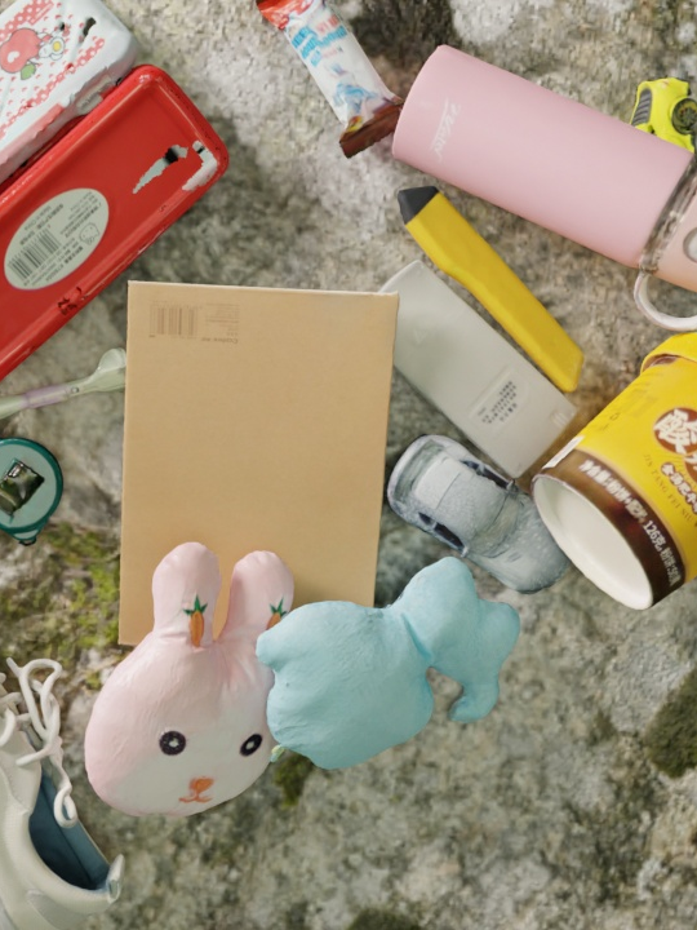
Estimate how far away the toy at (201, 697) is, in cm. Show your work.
Edges: (184, 542), (184, 817)
Actual size ≈ 15.3 cm
Size in pixels = 817 - 542 = 275 px
Focal length ≈ 1180 px
Distance from the camera = focal length × actual size / size in pixels = 1180 × 15.3 / 275 = 65.7 cm
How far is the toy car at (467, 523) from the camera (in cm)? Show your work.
Edges: (397, 460), (566, 571)
Actual size ≈ 11.7 cm
Size in pixels = √((566 - 397)² + (571 - 460)²) = 202 px
Distance from the camera = focal length × actual size / size in pixels = 1180 × 11.7 / 202 = 68.3 cm
